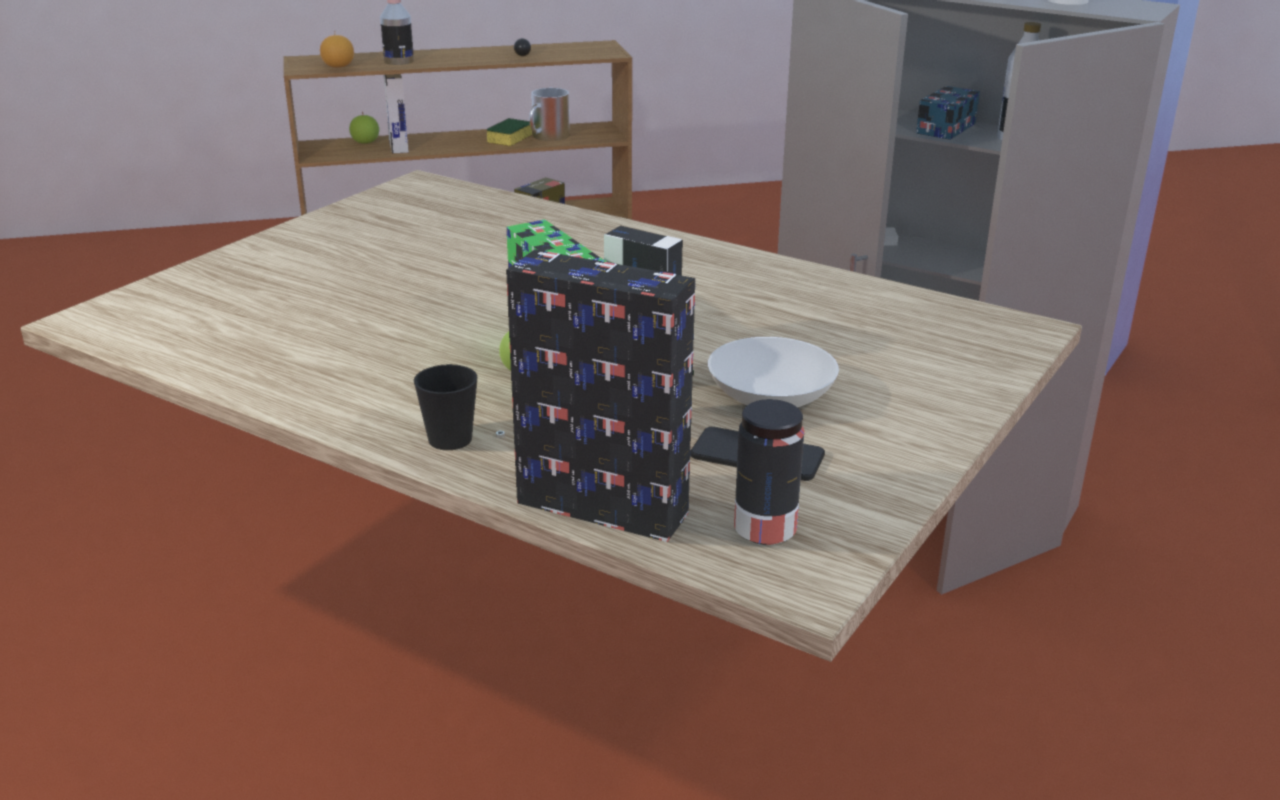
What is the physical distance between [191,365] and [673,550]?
763 mm

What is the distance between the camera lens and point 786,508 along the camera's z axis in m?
1.33

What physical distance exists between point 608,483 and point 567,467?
0.161ft

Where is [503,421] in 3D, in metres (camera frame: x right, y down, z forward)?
(-0.169, 0.027, 1.582)

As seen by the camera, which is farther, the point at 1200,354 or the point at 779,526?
the point at 1200,354

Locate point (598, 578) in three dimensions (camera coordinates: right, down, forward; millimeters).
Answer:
(-81, 348, 2489)

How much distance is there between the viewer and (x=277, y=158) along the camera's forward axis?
4.13 meters

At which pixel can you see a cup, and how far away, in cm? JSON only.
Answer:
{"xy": [447, 408], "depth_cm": 148.3}

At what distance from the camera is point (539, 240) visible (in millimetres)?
1689

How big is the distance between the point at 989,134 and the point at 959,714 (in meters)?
1.08

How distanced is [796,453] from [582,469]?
0.23 meters

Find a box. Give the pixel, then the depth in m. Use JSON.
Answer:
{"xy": [602, 390], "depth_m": 1.301}

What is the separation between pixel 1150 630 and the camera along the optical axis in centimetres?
235.9

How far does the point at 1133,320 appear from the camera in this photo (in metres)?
3.56

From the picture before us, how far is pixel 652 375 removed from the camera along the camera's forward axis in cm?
126.8

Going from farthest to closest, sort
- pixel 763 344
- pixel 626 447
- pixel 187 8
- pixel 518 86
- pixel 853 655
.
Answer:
pixel 518 86, pixel 187 8, pixel 853 655, pixel 763 344, pixel 626 447

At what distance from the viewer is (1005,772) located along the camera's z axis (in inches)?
80.40

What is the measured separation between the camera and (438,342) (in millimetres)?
1776

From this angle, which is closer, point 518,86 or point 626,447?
point 626,447
